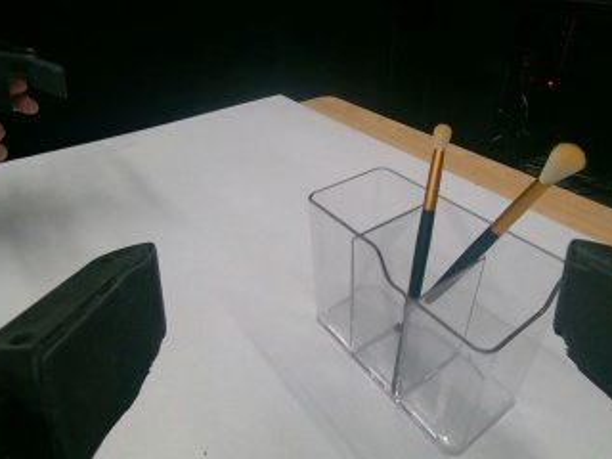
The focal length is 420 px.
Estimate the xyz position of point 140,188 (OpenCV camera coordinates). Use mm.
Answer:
(-183, -46, 469)

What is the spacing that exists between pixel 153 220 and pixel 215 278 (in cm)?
11.5

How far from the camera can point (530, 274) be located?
198 millimetres

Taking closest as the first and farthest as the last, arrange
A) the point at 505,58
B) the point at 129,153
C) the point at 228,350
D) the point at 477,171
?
the point at 228,350
the point at 477,171
the point at 129,153
the point at 505,58

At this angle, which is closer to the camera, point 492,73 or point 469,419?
point 469,419

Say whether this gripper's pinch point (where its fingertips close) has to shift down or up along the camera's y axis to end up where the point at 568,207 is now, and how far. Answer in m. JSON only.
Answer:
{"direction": "up", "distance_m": 0.030}

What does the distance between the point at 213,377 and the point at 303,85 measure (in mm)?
1235

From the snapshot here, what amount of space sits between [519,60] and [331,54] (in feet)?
2.60

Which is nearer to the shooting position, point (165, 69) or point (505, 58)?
point (165, 69)

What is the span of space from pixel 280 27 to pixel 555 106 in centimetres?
131.7

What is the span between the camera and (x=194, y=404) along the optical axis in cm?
25.0

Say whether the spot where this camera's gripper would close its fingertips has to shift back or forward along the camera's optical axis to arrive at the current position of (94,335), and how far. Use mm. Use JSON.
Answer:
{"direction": "back", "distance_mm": 45}

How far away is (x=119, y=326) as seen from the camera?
74mm

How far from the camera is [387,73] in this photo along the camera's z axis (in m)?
1.50

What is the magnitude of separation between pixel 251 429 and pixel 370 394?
0.07 metres

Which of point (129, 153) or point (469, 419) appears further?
point (129, 153)

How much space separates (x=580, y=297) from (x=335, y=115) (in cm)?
62.1

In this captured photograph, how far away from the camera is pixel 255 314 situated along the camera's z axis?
30.6cm

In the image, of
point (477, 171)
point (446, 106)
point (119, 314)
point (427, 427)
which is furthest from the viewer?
point (446, 106)

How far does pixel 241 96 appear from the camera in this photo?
1.22 m

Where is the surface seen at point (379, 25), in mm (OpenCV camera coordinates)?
(254, -699, 1411)

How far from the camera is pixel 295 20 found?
1.25 m

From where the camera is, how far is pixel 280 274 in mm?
341

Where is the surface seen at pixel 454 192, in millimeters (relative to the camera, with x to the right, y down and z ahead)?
(156, -39, 431)

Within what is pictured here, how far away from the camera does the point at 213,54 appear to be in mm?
1110

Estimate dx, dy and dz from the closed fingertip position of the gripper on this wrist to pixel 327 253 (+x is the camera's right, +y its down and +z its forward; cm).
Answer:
(0.0, 0.8, 13.2)

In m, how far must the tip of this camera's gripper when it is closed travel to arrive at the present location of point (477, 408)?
0.13
